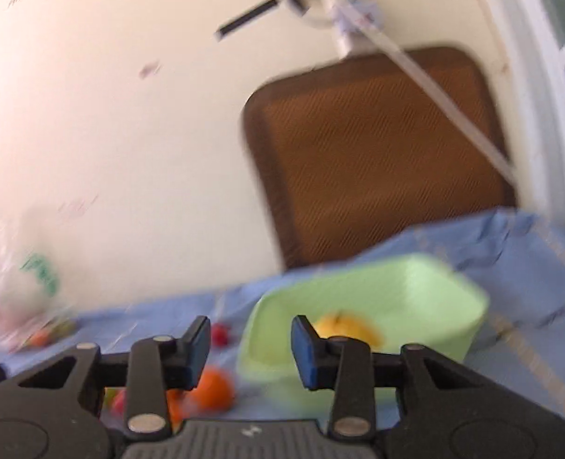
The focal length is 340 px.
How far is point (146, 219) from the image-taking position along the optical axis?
19.27 inches

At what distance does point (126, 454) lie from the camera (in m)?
0.044

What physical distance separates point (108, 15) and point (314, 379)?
1.902 feet

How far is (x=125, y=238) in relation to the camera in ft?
1.641

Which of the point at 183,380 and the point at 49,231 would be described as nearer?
the point at 183,380

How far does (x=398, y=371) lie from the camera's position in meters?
0.084

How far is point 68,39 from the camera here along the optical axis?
1.434ft

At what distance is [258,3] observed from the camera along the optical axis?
406 mm

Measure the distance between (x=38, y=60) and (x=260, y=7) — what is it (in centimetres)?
39.7

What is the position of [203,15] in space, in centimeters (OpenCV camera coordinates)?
(-10.4, -30.5, 41.7)

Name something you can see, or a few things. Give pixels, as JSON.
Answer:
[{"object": "tray", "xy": [421, 297]}, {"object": "orange", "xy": [215, 390]}]

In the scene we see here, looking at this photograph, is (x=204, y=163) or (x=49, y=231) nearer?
(x=204, y=163)

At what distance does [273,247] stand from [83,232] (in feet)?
1.037

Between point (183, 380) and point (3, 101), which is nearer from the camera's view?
point (183, 380)

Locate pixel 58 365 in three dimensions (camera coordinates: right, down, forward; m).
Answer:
(-0.054, 0.033, 0.068)

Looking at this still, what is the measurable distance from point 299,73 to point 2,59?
0.576 metres

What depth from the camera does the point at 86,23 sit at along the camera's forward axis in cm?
43.0

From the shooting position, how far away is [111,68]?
44.4 cm
